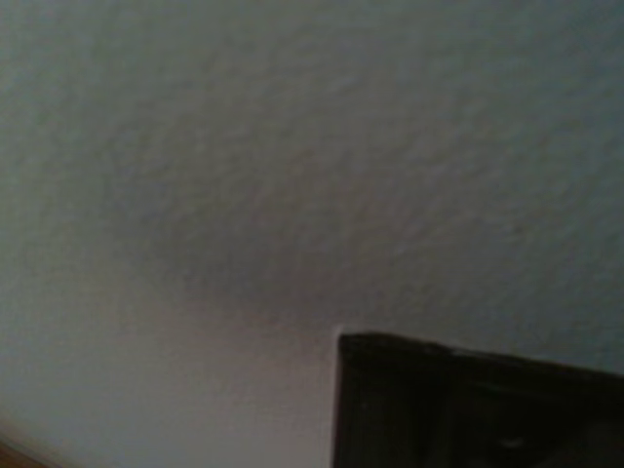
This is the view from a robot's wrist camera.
What's the camera's distance to point 179,125 in inches?

2.5 inches

What's the depth to point 226,136 in inches?

2.4 inches

What's the distance to point 312,175 from the camera position in inches?

2.5 inches

How far from the camera would you say point 480,262 is in inches?

2.7 inches

